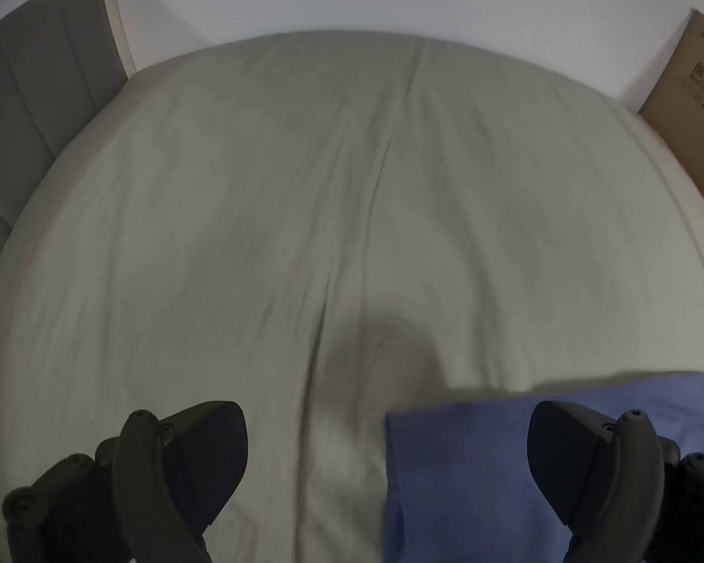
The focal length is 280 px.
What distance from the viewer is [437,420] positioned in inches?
4.74

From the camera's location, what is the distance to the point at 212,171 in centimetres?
20.7

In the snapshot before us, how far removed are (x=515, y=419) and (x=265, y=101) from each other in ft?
1.18

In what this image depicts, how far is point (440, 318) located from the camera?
0.486 ft

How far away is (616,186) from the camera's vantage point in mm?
220

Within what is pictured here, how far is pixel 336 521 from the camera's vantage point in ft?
0.33

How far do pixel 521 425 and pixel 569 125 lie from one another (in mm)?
411

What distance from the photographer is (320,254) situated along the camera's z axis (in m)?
0.17

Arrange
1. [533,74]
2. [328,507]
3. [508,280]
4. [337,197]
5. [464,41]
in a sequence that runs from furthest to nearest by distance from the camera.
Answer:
1. [464,41]
2. [533,74]
3. [337,197]
4. [508,280]
5. [328,507]

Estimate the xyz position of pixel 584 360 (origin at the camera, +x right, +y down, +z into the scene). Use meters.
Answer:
(0.145, 0.052, 0.131)

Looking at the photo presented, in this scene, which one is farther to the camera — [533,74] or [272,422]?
[533,74]

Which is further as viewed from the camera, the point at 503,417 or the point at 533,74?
the point at 533,74

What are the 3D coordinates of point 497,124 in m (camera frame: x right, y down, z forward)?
(0.158, -0.177, 0.252)

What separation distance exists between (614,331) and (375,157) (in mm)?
230

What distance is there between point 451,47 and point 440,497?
0.66m

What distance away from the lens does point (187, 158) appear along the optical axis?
8.63 inches

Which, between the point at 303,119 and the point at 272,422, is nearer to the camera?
the point at 272,422

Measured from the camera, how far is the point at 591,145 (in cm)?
26.0

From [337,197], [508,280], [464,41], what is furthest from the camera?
[464,41]

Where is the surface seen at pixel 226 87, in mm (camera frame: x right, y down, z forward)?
(-173, -250, 291)

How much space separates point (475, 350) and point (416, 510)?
89mm

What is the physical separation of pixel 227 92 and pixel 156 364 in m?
0.32

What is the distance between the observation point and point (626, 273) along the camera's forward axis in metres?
0.16
